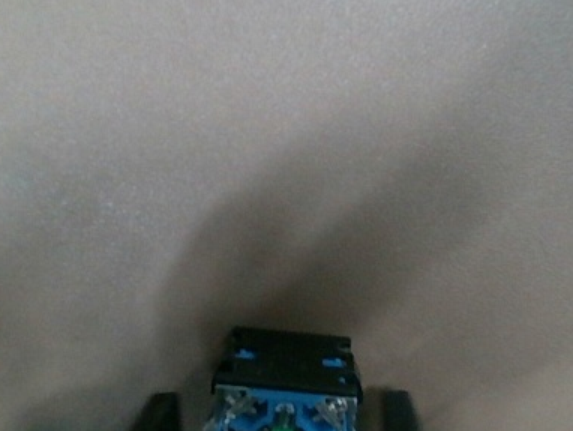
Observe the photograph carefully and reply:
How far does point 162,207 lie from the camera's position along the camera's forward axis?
15.1 cm

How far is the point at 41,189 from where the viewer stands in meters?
0.152

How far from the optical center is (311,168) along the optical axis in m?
0.145

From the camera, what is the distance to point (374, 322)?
156 mm

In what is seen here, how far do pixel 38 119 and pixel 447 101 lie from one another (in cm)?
10.1

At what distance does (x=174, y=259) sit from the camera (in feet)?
0.509

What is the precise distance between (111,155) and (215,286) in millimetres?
43

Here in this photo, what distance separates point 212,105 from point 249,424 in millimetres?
76

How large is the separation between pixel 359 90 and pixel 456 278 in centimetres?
5.5

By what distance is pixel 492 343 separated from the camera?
15.5 centimetres

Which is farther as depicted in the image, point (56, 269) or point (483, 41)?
point (56, 269)

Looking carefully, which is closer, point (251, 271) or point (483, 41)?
point (483, 41)

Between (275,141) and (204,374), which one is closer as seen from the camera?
(275,141)

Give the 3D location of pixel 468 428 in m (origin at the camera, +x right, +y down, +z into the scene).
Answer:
(0.052, 0.061, 0.164)

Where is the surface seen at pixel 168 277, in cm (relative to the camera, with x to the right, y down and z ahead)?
(-3.1, 1.6, 15.7)

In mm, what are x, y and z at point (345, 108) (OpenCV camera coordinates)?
(15, -26, 141)

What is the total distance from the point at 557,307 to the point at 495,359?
0.072 feet

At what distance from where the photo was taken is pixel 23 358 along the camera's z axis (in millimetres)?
167

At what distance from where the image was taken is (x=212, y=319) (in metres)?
0.159

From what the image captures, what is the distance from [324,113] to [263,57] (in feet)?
0.065

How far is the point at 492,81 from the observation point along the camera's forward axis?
13.6 cm
